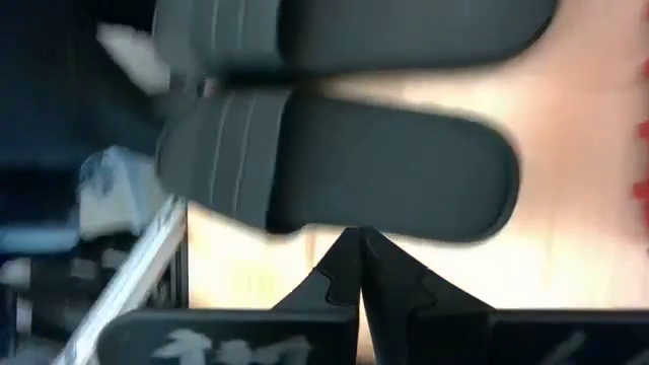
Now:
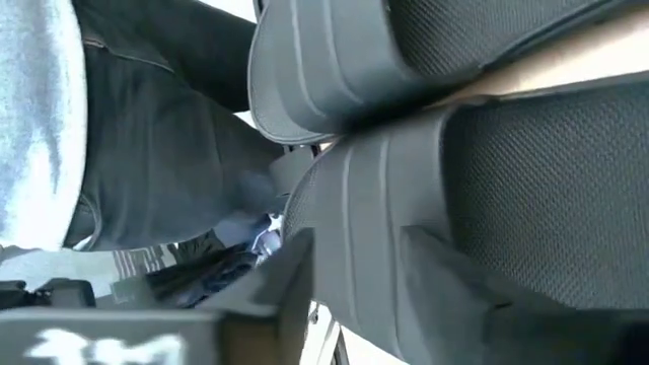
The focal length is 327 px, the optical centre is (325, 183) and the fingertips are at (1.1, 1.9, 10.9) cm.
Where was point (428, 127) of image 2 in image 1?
[279, 101]
